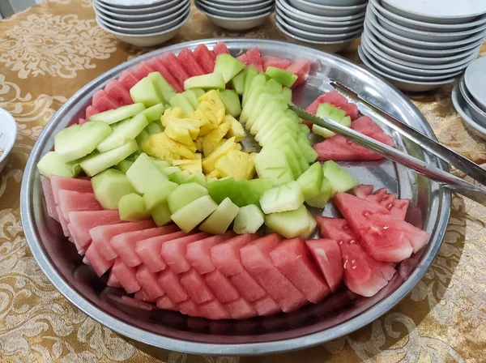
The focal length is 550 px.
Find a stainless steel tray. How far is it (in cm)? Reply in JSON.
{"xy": [257, 327], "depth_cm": 54.9}
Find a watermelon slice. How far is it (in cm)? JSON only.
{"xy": [381, 229], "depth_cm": 57.0}
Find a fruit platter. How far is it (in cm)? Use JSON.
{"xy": [228, 201], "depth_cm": 56.6}
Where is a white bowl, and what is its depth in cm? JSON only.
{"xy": [417, 66], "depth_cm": 76.3}
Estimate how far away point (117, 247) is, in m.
0.541
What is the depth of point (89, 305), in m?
0.536
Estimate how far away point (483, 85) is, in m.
0.734
